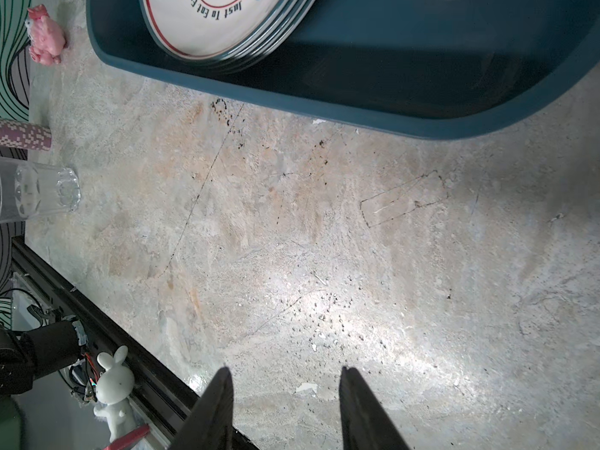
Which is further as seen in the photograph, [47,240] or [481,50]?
[47,240]

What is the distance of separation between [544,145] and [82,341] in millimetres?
544

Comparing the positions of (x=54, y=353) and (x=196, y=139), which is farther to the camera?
(x=54, y=353)

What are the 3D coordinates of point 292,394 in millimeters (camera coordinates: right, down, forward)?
(-7, 137, 253)

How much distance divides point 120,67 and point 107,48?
1.51 inches

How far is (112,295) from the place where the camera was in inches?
15.31

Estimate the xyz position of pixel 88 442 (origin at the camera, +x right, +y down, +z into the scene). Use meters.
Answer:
(-0.337, 0.323, 0.446)

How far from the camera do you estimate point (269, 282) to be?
0.841ft

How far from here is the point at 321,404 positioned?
0.789 ft

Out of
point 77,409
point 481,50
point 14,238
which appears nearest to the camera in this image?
point 481,50

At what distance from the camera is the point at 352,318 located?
0.727ft

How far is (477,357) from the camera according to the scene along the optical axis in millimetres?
185

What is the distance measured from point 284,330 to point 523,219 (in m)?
0.184

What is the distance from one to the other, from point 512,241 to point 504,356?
64mm

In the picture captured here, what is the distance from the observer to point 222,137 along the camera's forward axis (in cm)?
27.1

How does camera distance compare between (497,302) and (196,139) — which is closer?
(497,302)

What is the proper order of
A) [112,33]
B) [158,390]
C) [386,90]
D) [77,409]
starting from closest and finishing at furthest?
[386,90] < [112,33] < [158,390] < [77,409]

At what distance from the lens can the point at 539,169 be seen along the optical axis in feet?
0.535

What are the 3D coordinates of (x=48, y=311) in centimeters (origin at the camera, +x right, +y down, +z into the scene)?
(-41.6, 13.4, 45.7)

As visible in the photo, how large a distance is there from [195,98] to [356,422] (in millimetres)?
293

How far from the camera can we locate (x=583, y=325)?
6.30 inches

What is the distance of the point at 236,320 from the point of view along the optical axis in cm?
27.9

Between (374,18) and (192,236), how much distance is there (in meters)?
0.241
